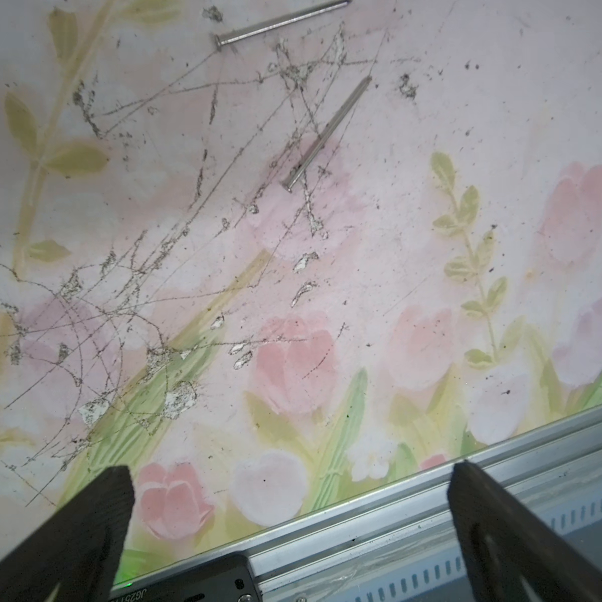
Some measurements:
Going by the picture from the wrist, should the gripper shift up or shift down to point at the thin grey metal nail near (288, 182)?
Answer: up
How far ahead of the fingertips is the thin grey metal nail near (288, 182), measured along the gripper's pointing direction?
Answer: 14.2cm
What lateral offset separates the thin grey metal nail near (288, 182) from the gripper's fingertips?
Answer: left by 0.1cm
